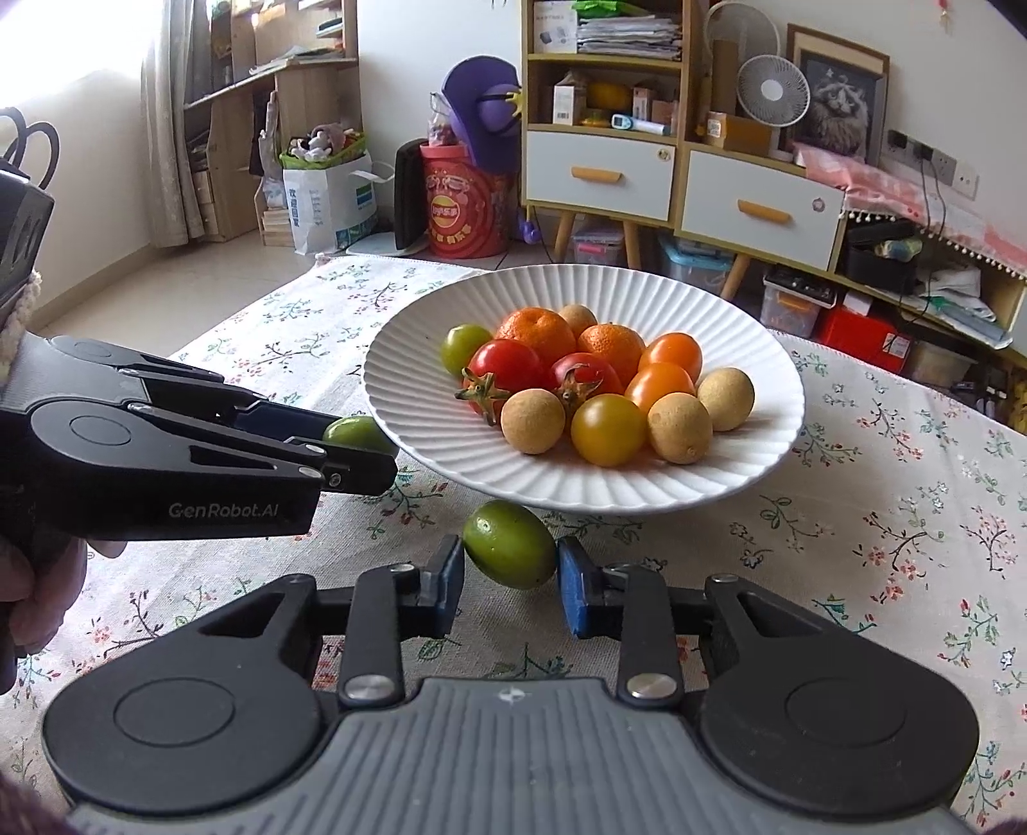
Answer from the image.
1. I'm curious how wide the green tomato at pixel [508, 540] is. Give it in centimeters.
Around 3 cm
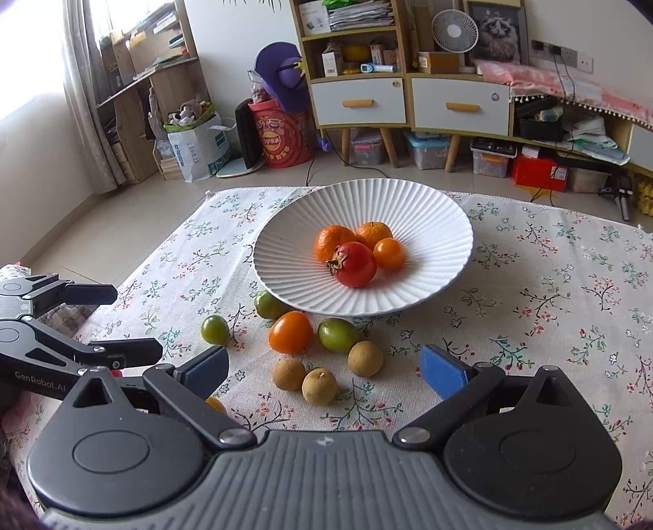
2. I'm curious how wide the amber tomato at pixel [291, 334] is. Give it in centimeters.
Around 4 cm
